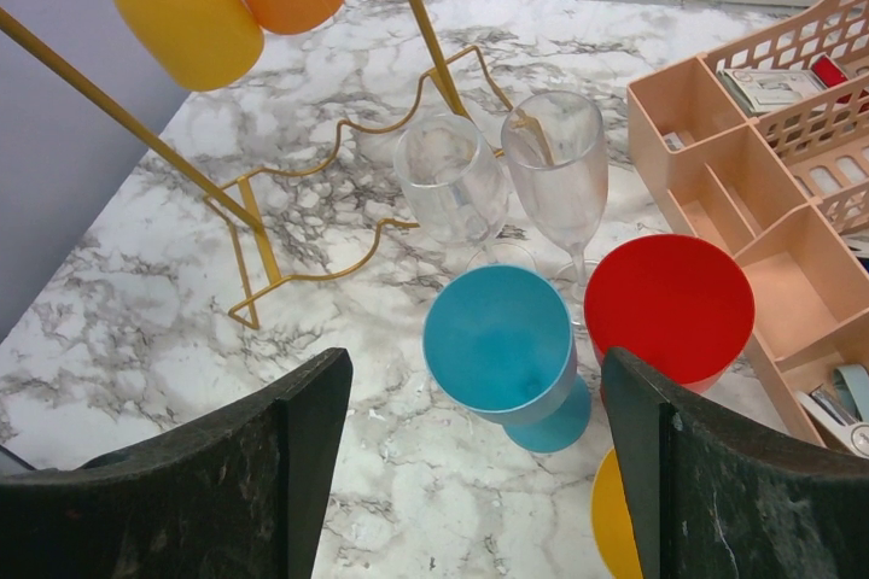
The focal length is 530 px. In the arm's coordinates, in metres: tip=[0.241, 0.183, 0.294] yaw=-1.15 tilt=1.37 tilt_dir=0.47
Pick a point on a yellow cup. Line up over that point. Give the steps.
Yellow cup: pixel (200, 35)
Going straight down, the gripper lands at: (578, 490)
Error right in the image ≈ -0.227 m
Error up in the image ≈ 0.289 m
Image right, in the arm's axes = (cos(yaw), sin(yaw)) = (cos(-1.15), sin(-1.15)) = (0.408, -0.913)
Image up, in the arm's axes = (-sin(yaw), cos(yaw)) = (0.913, 0.408)
Move = error right × image right + error up × image up = -0.227 × (0.408, -0.913) + 0.289 × (0.913, 0.408) = (0.171, 0.325) m
Target = tip + move = (0.241, 0.183) + (0.171, 0.325) = (0.412, 0.508) m
Distance to move = √(0.171² + 0.325²) = 0.367 m
Lined up before the move (within 0.02 m)? 0.367 ≥ 0.02, so no
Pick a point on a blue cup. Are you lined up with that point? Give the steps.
Blue cup: pixel (499, 340)
Going straight down, the gripper lands at: (578, 490)
Error right in the image ≈ -0.037 m
Error up in the image ≈ 0.084 m
Image right, in the arm's axes = (cos(yaw), sin(yaw)) = (cos(-1.15), sin(-1.15)) = (0.408, -0.913)
Image up, in the arm's axes = (-sin(yaw), cos(yaw)) = (0.913, 0.408)
Move = error right × image right + error up × image up = -0.037 × (0.408, -0.913) + 0.084 × (0.913, 0.408) = (0.062, 0.068) m
Target = tip + move = (0.241, 0.183) + (0.062, 0.068) = (0.303, 0.251) m
Distance to move = √(0.062² + 0.068²) = 0.092 m
Lined up (within 0.02 m)? 0.092 ≥ 0.02, so no
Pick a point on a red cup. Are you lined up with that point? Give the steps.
Red cup: pixel (669, 306)
Going straight down, the gripper lands at: (578, 490)
Error right in the image ≈ 0.069 m
Error up in the image ≈ 0.074 m
Image right, in the arm's axes = (cos(yaw), sin(yaw)) = (cos(-1.15), sin(-1.15)) = (0.408, -0.913)
Image up, in the arm's axes = (-sin(yaw), cos(yaw)) = (0.913, 0.408)
Move = error right × image right + error up × image up = 0.069 × (0.408, -0.913) + 0.074 × (0.913, 0.408) = (0.096, -0.033) m
Target = tip + move = (0.241, 0.183) + (0.096, -0.033) = (0.337, 0.150) m
Distance to move = √(0.096² + (-0.033)²) = 0.102 m
Lined up (within 0.02 m)? 0.102 ≥ 0.02, so no
